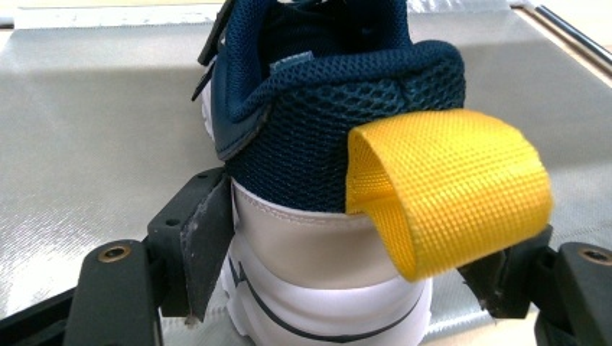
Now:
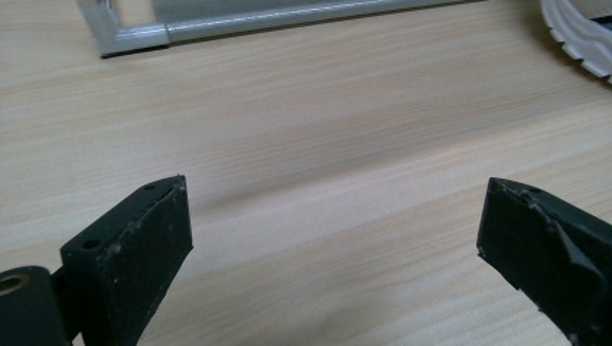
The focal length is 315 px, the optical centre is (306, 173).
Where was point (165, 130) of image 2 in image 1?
out of view
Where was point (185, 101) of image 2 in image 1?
out of view
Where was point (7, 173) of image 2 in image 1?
out of view
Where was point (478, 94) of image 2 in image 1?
out of view
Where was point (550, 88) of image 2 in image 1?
out of view
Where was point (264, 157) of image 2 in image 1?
out of view
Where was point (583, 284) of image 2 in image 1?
on the gripper
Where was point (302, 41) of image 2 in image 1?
out of view
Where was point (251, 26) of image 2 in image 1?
out of view
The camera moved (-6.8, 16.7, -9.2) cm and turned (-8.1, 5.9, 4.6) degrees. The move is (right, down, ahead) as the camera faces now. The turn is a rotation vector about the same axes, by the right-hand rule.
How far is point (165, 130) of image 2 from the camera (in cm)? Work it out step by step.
Same point in image 1: out of view, so can't triangulate
Estimated depth: about 15.1 cm
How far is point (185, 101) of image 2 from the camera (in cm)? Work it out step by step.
Same point in image 1: out of view, so can't triangulate
Estimated depth: about 16.1 cm
